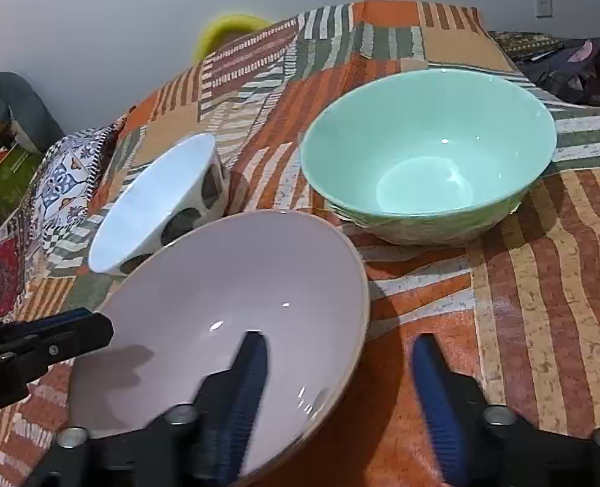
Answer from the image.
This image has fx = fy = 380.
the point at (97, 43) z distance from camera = 1.22 meters
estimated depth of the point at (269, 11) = 1.20 meters
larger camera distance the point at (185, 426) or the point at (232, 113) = the point at (232, 113)
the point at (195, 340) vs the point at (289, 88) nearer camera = the point at (195, 340)
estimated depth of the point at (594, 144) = 0.19 meters
